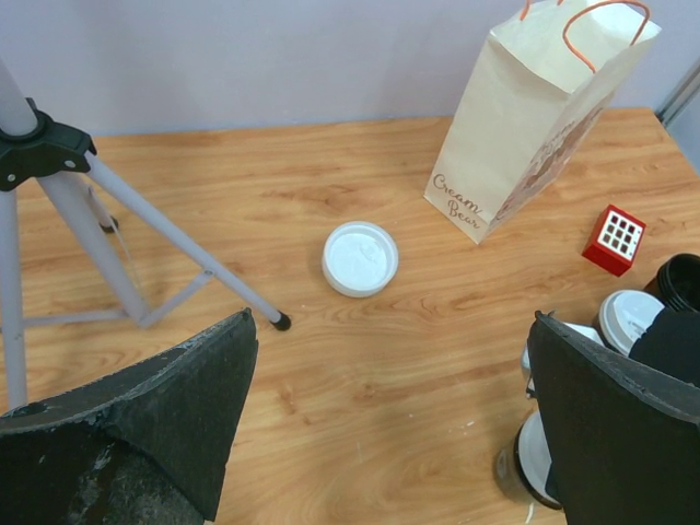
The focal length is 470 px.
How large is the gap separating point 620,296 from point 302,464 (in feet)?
1.323

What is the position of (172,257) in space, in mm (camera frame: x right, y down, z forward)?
(-218, -6, 608)

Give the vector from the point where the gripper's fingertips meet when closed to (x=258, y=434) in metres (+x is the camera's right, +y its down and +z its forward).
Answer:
(-0.109, 0.164, 0.361)

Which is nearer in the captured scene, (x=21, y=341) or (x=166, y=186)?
(x=21, y=341)

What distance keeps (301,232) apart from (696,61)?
790mm

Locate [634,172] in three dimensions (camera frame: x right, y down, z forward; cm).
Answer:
(50.1, -15.9, 78.3)

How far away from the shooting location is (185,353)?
10.8 cm

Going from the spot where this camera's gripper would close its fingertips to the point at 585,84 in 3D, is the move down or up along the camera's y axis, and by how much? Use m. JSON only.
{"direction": "up", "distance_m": 0.199}

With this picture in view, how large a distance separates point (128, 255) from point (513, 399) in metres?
0.499

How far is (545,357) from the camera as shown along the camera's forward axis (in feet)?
0.418

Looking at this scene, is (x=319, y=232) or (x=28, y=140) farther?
(x=319, y=232)

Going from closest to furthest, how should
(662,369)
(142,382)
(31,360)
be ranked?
(142,382) → (662,369) → (31,360)

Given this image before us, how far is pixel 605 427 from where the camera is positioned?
91 millimetres

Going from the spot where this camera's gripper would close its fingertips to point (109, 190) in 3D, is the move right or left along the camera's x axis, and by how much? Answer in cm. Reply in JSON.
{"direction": "left", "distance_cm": 18.0}

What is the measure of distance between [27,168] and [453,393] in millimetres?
454

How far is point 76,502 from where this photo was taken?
6.8 cm

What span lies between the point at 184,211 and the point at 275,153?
15.8 cm

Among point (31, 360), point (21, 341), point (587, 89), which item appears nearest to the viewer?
point (21, 341)

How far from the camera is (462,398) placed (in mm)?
549

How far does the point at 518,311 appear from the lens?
0.617m

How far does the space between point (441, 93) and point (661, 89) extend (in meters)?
0.462

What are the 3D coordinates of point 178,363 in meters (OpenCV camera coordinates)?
(-0.035, 0.021, 0.102)

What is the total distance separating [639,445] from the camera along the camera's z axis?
7.8cm

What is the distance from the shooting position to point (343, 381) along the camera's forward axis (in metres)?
0.547

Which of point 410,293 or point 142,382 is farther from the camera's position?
point 410,293

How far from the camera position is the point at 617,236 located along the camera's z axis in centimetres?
65.9

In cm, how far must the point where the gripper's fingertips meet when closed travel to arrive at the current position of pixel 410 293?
47.2
